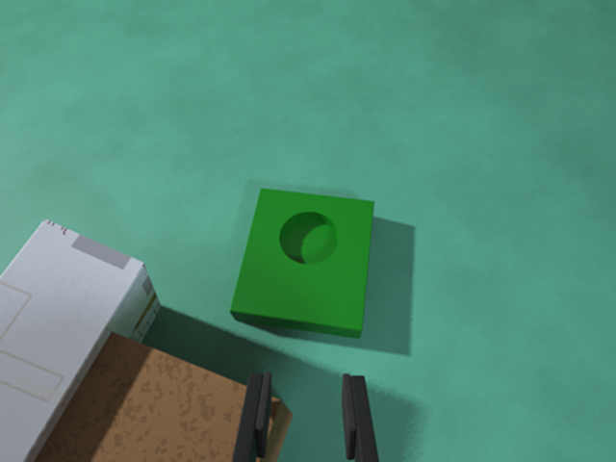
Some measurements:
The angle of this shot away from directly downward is 28 degrees.
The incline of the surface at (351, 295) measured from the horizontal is 0 degrees.
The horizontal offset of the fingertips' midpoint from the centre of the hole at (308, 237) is 0.078 meters.
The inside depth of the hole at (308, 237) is 0.008 meters.
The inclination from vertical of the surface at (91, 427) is 90 degrees.
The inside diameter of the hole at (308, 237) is 0.030 meters.
